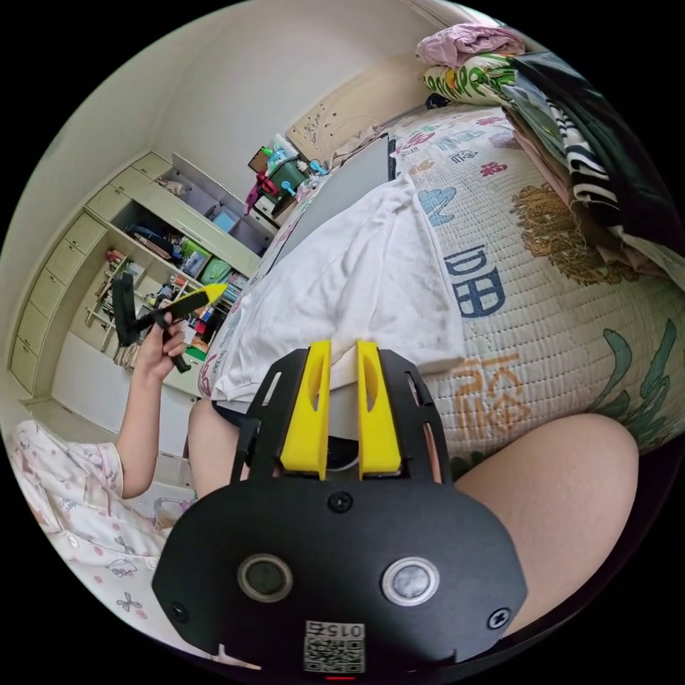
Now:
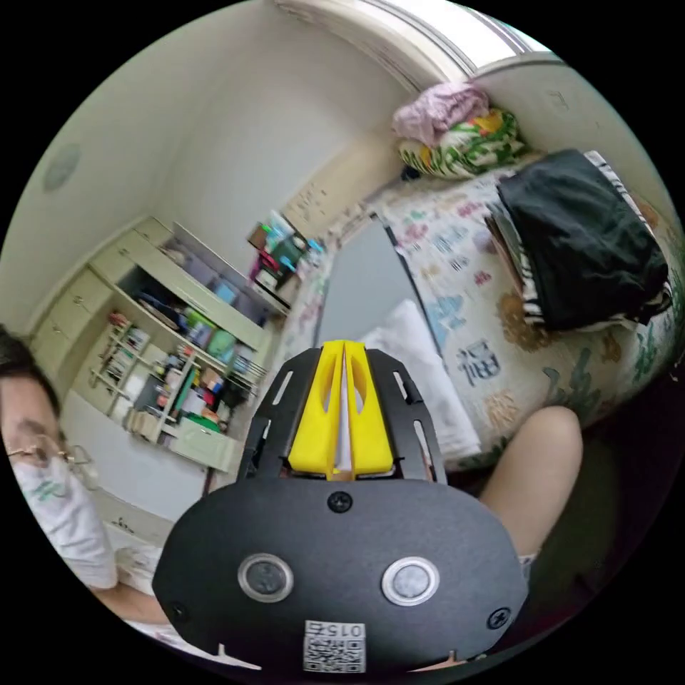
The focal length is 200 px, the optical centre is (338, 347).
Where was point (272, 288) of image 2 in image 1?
[269, 214]
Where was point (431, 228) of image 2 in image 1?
[439, 134]
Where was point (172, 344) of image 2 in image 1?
[166, 275]
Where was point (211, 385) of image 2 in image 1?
[202, 315]
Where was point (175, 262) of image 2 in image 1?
[173, 193]
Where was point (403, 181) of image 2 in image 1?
[427, 109]
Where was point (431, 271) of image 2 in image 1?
[422, 166]
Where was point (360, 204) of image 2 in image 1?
[375, 128]
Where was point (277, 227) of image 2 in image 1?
[280, 150]
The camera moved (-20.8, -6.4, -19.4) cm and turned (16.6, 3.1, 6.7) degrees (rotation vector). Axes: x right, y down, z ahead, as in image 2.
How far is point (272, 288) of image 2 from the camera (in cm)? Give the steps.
Same point in image 1: (269, 214)
Lens distortion: too large to triangulate
Depth ≈ 271.2 cm
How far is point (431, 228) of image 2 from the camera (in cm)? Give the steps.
Same point in image 1: (439, 134)
Lens distortion: too large to triangulate
Depth ≈ 82.9 cm
